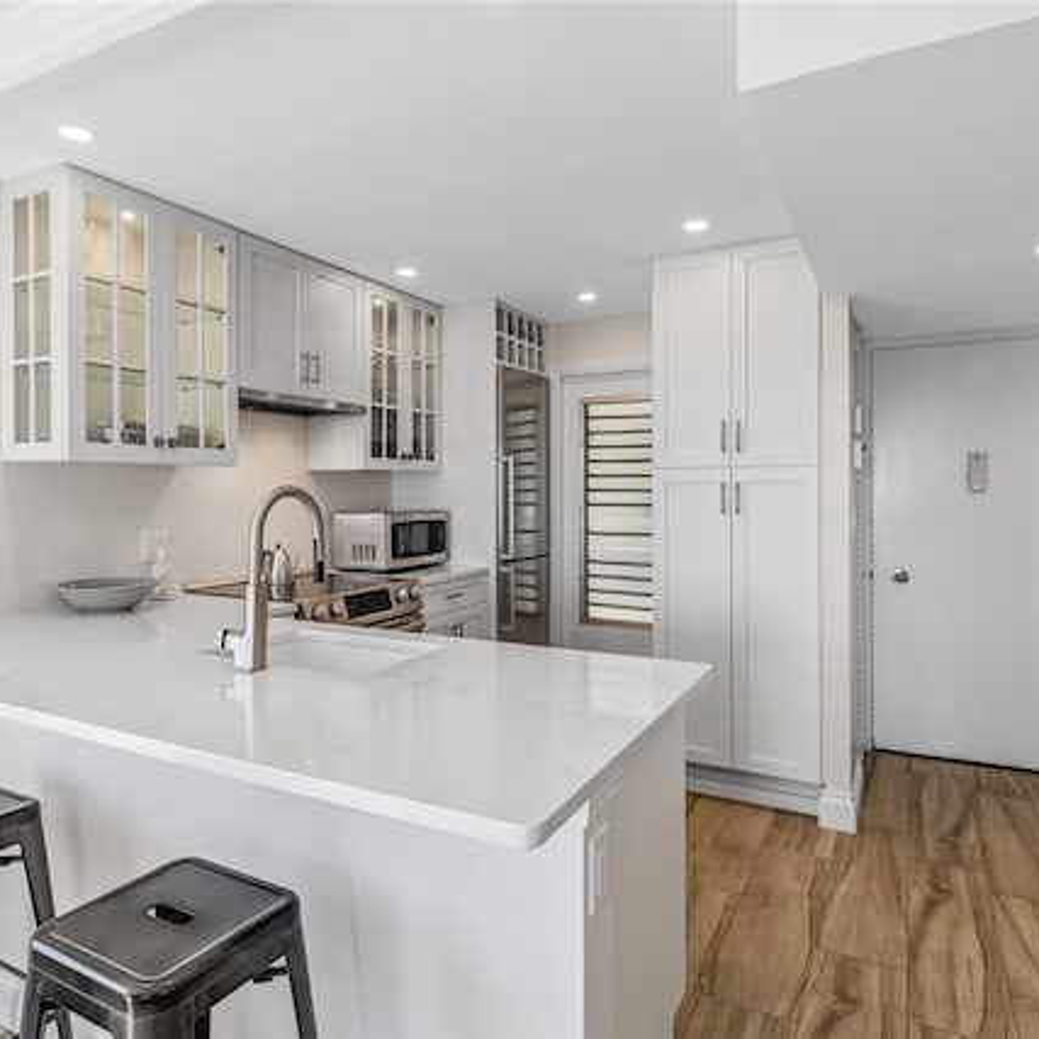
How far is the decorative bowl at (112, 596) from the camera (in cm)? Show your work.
Edges: (57, 595), (155, 588)
Real size ≈ 33.0 cm
Size in pixels = sqrt((155 - 57)^2 + (595 - 588)^2) = 98 px
Focal length ≈ 780 px
Distance = focal length * real size / size in pixels = 780 * 33.0 / 98 = 262.7 cm
